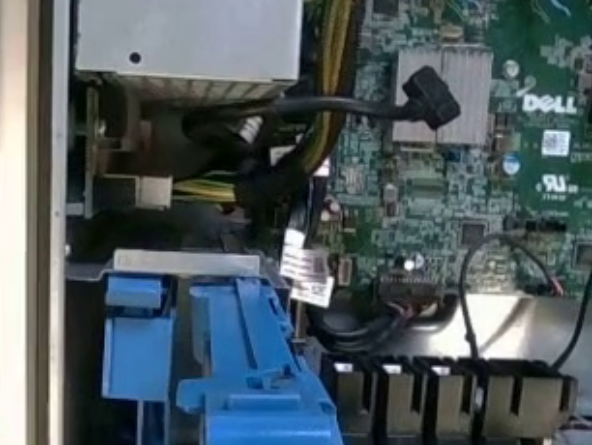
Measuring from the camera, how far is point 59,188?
20.8 centimetres

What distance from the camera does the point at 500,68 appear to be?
0.381 meters

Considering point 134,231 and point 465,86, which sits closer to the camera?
point 134,231

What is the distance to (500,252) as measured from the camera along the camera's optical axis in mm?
390

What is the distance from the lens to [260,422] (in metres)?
0.110

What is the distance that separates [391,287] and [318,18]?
0.141 m

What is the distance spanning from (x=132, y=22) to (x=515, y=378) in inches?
8.21

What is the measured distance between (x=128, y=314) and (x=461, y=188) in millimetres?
207

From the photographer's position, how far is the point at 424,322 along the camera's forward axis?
15.54 inches

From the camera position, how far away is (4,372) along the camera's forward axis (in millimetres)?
378

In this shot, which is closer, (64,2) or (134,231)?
(64,2)

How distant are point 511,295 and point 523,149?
7.1cm

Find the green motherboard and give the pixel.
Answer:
(544, 126)

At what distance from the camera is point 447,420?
1.026ft

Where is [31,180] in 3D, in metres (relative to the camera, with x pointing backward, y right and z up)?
(-0.370, -0.132, 0.021)

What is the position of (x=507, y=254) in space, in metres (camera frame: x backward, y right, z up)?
(-0.391, 0.103, -0.016)

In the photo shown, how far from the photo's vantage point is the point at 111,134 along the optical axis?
0.248 meters

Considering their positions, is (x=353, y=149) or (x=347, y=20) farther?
(x=353, y=149)
